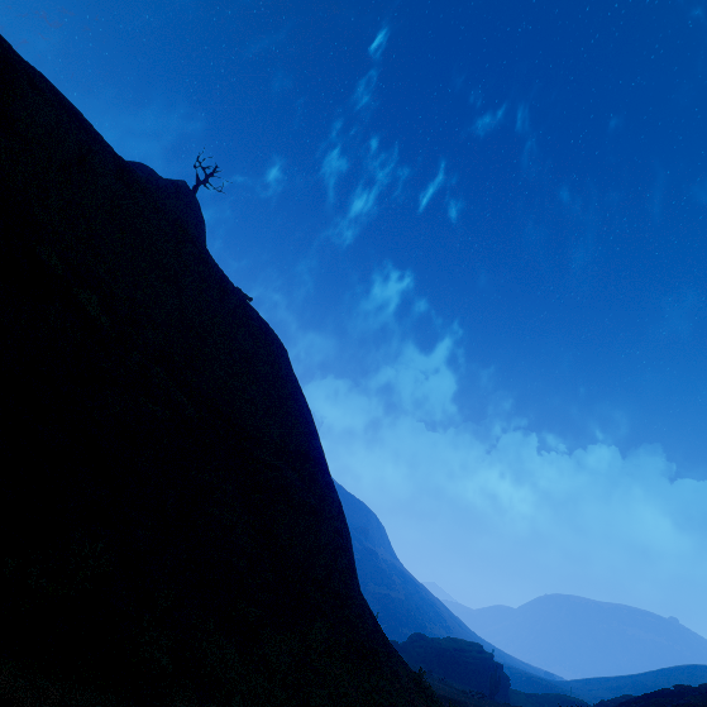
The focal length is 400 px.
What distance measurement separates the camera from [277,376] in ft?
58.5

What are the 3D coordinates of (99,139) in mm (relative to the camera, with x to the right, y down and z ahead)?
(-7562, -6355, 12149)

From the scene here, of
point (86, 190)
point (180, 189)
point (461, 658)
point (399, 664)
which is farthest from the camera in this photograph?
point (461, 658)

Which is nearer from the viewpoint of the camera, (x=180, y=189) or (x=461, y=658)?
(x=180, y=189)

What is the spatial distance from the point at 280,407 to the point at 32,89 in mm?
12094

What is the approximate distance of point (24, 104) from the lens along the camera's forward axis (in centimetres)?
830

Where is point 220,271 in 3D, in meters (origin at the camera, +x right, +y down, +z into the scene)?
(-5.98, -3.70, 18.37)

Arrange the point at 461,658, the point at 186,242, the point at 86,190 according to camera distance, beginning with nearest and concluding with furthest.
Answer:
1. the point at 86,190
2. the point at 186,242
3. the point at 461,658

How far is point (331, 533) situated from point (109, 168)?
1326 centimetres

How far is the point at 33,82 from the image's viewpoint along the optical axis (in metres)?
8.63

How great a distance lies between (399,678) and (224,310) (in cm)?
1406

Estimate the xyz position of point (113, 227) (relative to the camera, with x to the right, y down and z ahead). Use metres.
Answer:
(-6.86, -3.61, 11.68)

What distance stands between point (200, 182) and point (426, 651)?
6392 centimetres

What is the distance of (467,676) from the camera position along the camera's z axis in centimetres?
5291

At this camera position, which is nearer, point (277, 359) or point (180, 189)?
point (277, 359)

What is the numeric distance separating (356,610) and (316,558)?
1.96 metres

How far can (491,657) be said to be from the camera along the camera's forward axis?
57.7 meters

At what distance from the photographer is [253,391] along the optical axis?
53.1 feet

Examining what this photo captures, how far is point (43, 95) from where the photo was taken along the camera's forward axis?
29.4ft

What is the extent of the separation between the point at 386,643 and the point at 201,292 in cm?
1387

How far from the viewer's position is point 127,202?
12.5 m

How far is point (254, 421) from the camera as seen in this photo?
15251mm

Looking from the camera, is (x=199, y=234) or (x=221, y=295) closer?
(x=221, y=295)
